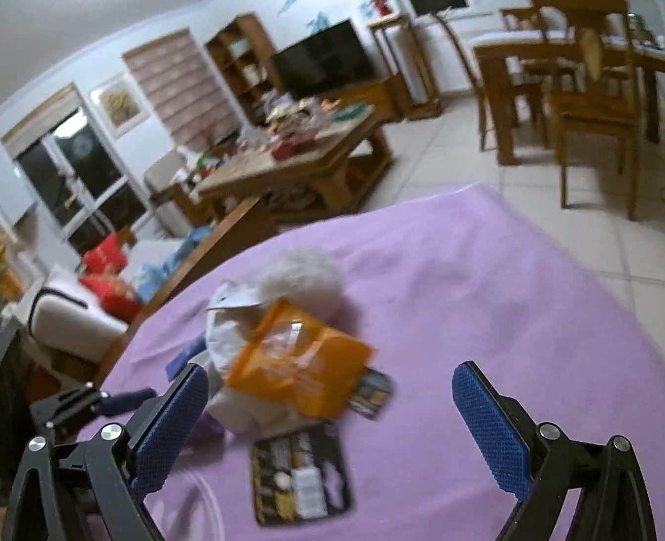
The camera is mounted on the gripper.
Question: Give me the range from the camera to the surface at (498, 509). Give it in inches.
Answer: approx. 4 inches

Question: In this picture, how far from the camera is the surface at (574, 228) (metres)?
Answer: approx. 1.07 metres

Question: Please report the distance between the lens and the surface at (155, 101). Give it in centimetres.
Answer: approx. 293 centimetres

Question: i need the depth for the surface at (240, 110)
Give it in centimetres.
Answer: approx. 391 centimetres

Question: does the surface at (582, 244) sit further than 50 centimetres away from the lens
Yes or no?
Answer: yes

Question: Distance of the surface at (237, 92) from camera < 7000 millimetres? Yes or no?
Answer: yes

